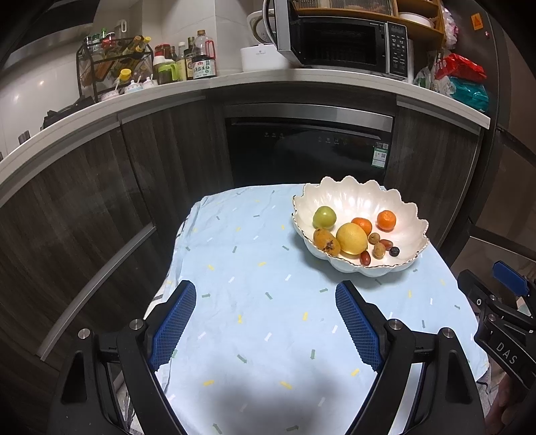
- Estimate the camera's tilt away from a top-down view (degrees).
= 53
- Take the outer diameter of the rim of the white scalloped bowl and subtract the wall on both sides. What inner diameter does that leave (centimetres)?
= 26.9
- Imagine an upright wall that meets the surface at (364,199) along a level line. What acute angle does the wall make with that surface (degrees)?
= 45
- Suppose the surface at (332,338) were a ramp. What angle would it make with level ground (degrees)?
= 0
